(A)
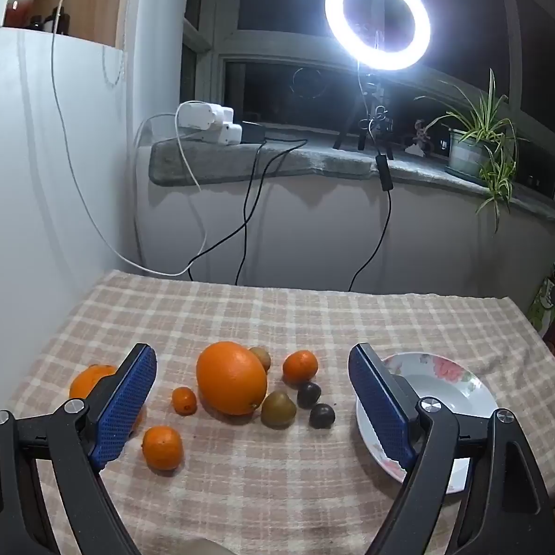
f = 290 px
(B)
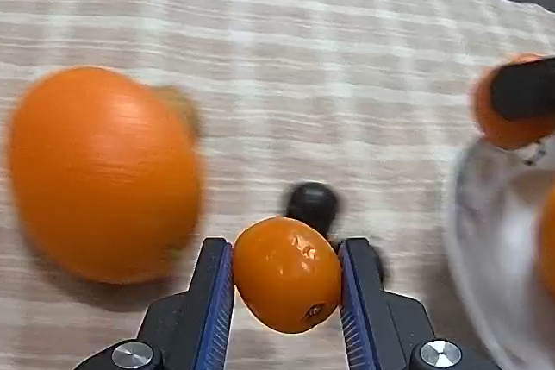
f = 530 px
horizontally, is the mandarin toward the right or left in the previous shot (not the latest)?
left
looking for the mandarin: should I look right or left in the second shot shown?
right
